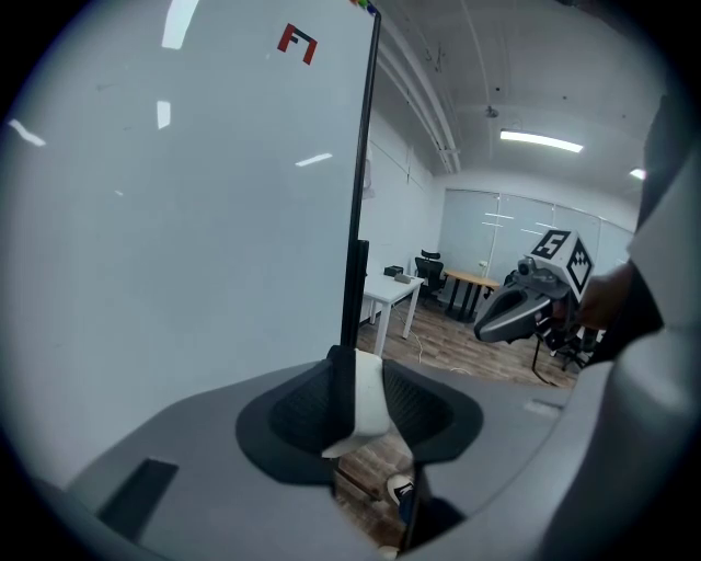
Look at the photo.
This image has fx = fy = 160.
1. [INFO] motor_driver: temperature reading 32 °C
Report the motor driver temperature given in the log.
The motor driver temperature is 32 °C.
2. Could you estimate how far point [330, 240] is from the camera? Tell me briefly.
About 22cm from the camera.
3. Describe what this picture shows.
A fisheye view of an office-like room shows a gripper holding a black and white object in front of a large whiteboard, with a second gripper carrying a marker cube, tables and a chair to the right.
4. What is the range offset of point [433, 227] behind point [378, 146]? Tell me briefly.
Close to 154cm.
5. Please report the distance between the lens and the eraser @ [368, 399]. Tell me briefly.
9cm, roughly.
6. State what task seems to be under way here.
Someone seems to be using a gripper to hold a black and white eraser-like object by a whiteboard, perhaps to wipe it.
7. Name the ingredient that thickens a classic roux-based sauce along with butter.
Flour
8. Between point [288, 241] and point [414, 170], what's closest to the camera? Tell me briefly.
It looks like point [288, 241] is nearer.
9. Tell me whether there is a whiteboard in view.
Yes, there is.
